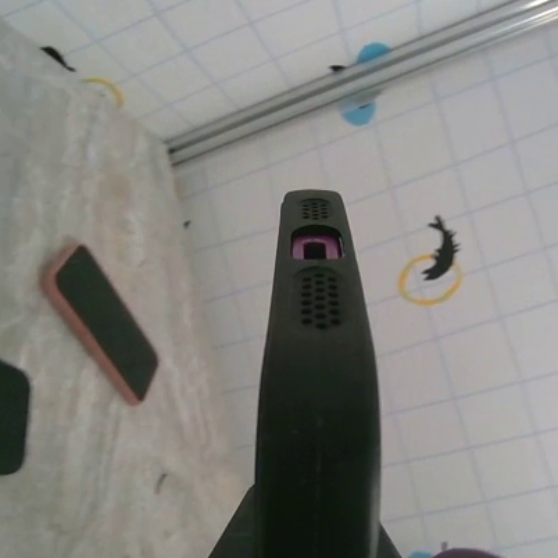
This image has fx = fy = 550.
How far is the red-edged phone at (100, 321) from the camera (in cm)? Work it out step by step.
Actual span ≈ 14.8 cm
Endpoints: (57, 257), (147, 391)
Span in pixels = √((147 − 57)² + (391 − 257)²) = 161 px
Depth = focal length × actual span / span in pixels = 550 × 14.8 / 161 = 50.6 cm
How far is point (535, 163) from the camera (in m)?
0.688
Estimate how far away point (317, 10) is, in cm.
61.1
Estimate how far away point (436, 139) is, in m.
0.723
